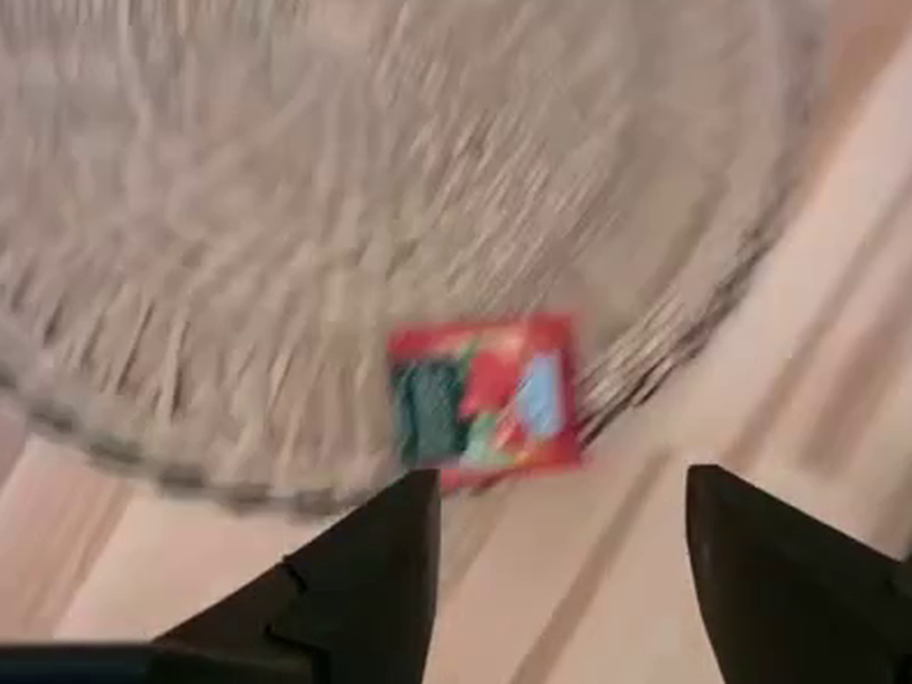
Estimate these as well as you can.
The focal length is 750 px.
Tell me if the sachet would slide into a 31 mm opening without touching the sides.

No

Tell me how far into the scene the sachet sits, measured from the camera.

305 mm

